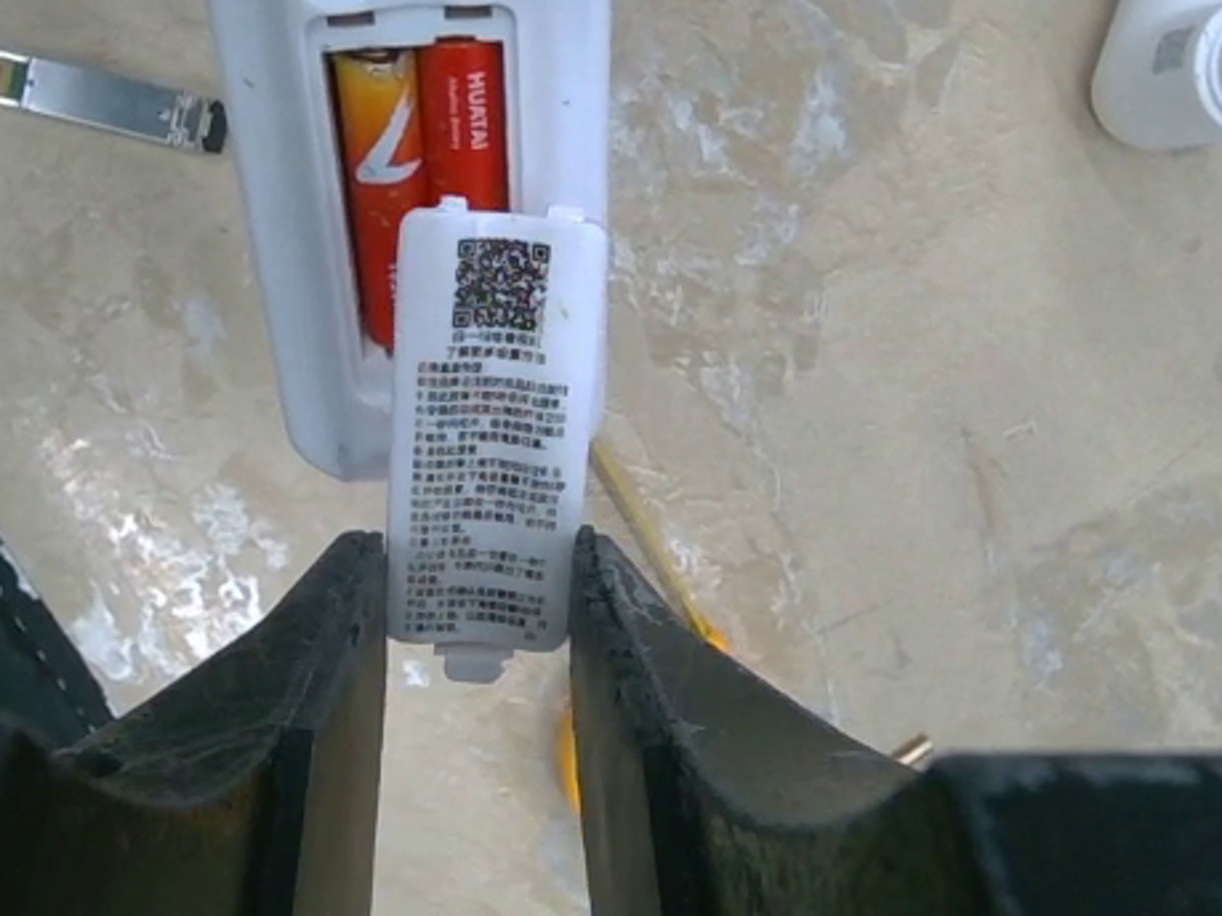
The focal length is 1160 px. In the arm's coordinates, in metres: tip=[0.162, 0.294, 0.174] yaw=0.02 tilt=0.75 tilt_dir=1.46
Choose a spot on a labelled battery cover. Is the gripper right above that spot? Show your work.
Labelled battery cover: pixel (504, 272)
Where the gripper would land: (483, 561)
Gap right in the image: about 0.001 m
Gap up in the image: about 0.036 m
Image right, in the arm's axes = (cos(yaw), sin(yaw)) = (cos(0.02), sin(0.02)) = (1.000, 0.020)
Image up, in the arm's axes = (-sin(yaw), cos(yaw)) = (-0.020, 1.000)
Move = gap right * image right + gap up * image up = 0.001 * (1.000, 0.020) + 0.036 * (-0.020, 1.000) = (0.000, 0.036) m
Target = tip + move = (0.162, 0.294) + (0.000, 0.036) = (0.162, 0.330) m
Length of the move = sqrt(0.000^2 + 0.036^2) = 0.036 m
Lined up (within 0.02 m)? 0.036 >= 0.02, so no
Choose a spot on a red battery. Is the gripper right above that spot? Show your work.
Red battery: pixel (464, 89)
Where the gripper would land: (483, 561)
Gap right in the image: about -0.003 m
Gap up in the image: about 0.058 m
Image right, in the arm's axes = (cos(yaw), sin(yaw)) = (cos(0.02), sin(0.02)) = (1.000, 0.020)
Image up, in the arm's axes = (-sin(yaw), cos(yaw)) = (-0.020, 1.000)
Move = gap right * image right + gap up * image up = -0.003 * (1.000, 0.020) + 0.058 * (-0.020, 1.000) = (-0.004, 0.058) m
Target = tip + move = (0.162, 0.294) + (-0.004, 0.058) = (0.158, 0.352) m
Length of the move = sqrt((-0.004)^2 + 0.058^2) = 0.058 m
Lined up (within 0.02 m)? 0.058 >= 0.02, so no
